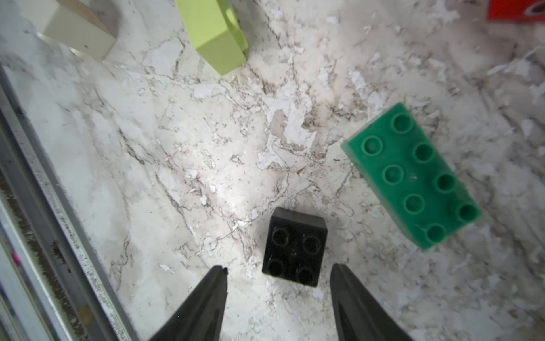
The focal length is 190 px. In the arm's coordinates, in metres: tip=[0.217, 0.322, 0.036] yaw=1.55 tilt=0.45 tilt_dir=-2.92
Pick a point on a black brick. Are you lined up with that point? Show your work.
Black brick: at (294, 244)
Going straight down, the gripper lands at: (276, 270)
Offset right in the picture ≈ 0.010 m
Offset up in the picture ≈ 0.013 m
Picture right, in the arm's axes = (cos(yaw), sin(yaw)) = (cos(1.55), sin(1.55)) = (0.021, 1.000)
Picture up, in the arm's axes = (-sin(yaw), cos(yaw)) = (-1.000, 0.021)
Move = offset right × picture right + offset up × picture up = 0.010 × (0.021, 1.000) + 0.013 × (-1.000, 0.021) = (-0.013, 0.010) m
Goal = tip + move = (0.217, 0.322) + (-0.013, 0.010) = (0.204, 0.332) m
Distance to move = √((-0.013)² + 0.010²) = 0.016 m
Lined up (within 0.02 m)? 0.016 < 0.02, so yes
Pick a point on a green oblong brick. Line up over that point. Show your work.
Green oblong brick: at (412, 177)
Going straight down, the gripper lands at: (276, 270)
Offset right in the picture ≈ 0.067 m
Offset up in the picture ≈ 0.047 m
Picture right, in the arm's axes = (cos(yaw), sin(yaw)) = (cos(1.55), sin(1.55)) = (0.021, 1.000)
Picture up, in the arm's axes = (-sin(yaw), cos(yaw)) = (-1.000, 0.021)
Move = offset right × picture right + offset up × picture up = 0.067 × (0.021, 1.000) + 0.047 × (-1.000, 0.021) = (-0.046, 0.068) m
Goal = tip + move = (0.217, 0.322) + (-0.046, 0.068) = (0.171, 0.390) m
Distance to move = √((-0.046)² + 0.068²) = 0.082 m
Lined up before the move (within 0.02 m)? 0.082 ≥ 0.02, so no
